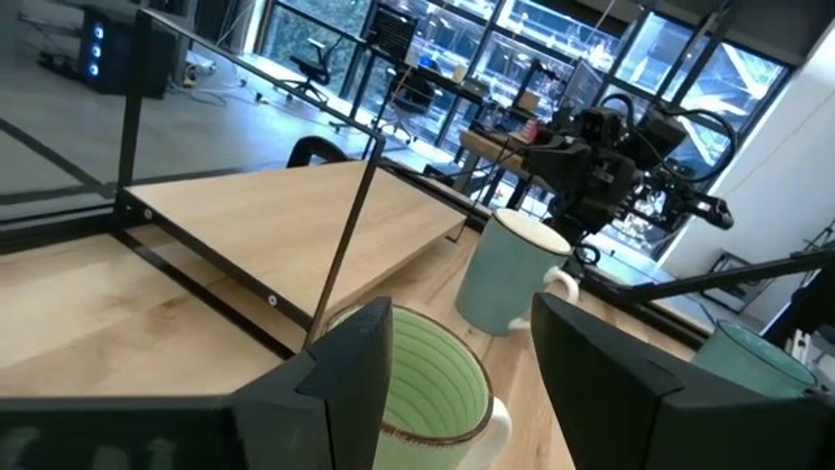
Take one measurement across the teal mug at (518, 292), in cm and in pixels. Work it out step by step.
Physical size: about 13.3 cm
Edge pixels: (500, 335), (547, 226)
Size in pixels = sqrt((547 - 500)^2 + (335 - 226)^2) = 119 px
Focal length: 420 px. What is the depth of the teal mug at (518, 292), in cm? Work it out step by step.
Depth = focal length * physical size / size in pixels = 420 * 13.3 / 119 = 46.9 cm
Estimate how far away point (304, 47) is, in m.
4.571
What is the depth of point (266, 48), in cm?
474.0
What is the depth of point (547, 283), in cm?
44.5
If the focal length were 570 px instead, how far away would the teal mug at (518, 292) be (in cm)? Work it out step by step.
Depth = focal length * physical size / size in pixels = 570 * 13.3 / 119 = 63.7 cm
